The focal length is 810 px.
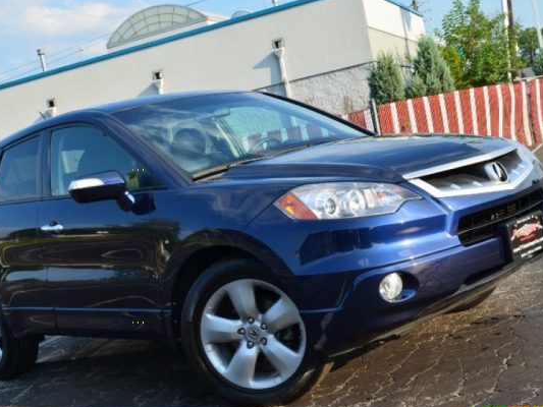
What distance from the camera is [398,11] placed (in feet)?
128

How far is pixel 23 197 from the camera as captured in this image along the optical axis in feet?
17.2

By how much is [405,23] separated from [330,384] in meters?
38.0

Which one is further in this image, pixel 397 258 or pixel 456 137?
pixel 456 137

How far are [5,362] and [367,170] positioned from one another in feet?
10.5

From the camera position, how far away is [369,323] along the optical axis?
140 inches

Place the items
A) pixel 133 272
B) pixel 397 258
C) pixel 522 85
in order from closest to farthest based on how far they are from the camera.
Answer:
pixel 397 258 → pixel 133 272 → pixel 522 85

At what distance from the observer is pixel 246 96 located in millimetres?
5378

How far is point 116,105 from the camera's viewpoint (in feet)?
16.3

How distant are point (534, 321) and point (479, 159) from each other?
1176mm

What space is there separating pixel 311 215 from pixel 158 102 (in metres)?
1.76

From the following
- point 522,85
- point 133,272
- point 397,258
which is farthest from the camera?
point 522,85

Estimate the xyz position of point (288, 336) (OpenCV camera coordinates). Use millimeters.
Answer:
(83, 634, 3851)

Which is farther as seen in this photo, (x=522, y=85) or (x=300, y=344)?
(x=522, y=85)

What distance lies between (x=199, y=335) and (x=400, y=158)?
52.2 inches

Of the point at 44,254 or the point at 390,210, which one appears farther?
the point at 44,254

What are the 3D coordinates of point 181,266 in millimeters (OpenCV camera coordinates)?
(-456, 319, 4098)

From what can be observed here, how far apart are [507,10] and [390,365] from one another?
36.0 m

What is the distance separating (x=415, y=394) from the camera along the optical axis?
3.81m

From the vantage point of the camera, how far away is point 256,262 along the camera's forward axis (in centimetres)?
381

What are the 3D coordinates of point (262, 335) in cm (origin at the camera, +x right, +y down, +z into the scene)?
(-4, 63, 388)

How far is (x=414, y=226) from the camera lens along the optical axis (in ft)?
11.8

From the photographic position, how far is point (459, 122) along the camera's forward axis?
19614 mm
